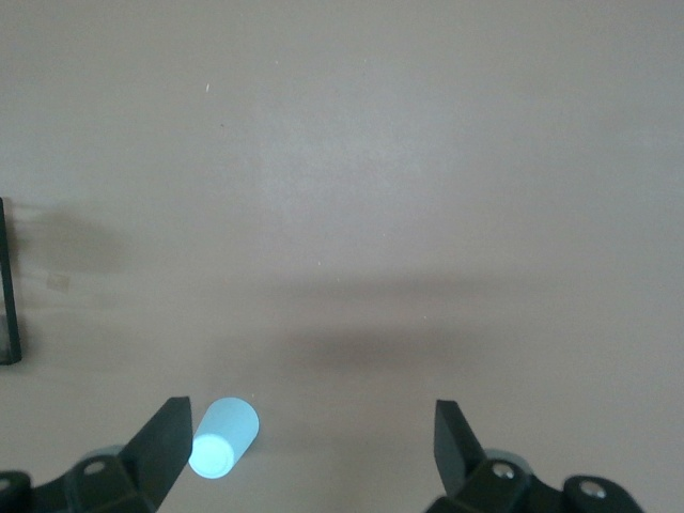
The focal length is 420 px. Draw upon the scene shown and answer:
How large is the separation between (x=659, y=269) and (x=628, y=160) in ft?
0.475

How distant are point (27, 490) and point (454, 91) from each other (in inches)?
20.66

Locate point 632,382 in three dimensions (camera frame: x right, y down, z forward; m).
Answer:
(0.378, 0.163, 0.539)

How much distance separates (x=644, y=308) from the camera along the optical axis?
527mm

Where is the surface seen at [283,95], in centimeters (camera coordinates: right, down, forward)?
(-7.6, -20.2, 51.3)

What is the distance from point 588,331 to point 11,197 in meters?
0.777

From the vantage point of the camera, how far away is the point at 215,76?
0.512 metres

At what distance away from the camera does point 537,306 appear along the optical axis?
532 millimetres

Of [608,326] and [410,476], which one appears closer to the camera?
[608,326]

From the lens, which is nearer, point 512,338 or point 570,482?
point 570,482

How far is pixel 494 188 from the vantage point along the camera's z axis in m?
0.517

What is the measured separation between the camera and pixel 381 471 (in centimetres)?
56.7

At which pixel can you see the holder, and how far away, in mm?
(9,290), 552 mm

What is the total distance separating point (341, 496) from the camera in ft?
1.883

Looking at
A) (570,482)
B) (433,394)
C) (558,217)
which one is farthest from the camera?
(433,394)

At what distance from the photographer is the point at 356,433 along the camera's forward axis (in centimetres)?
56.2

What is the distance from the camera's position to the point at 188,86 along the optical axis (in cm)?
51.5

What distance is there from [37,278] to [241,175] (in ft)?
1.024
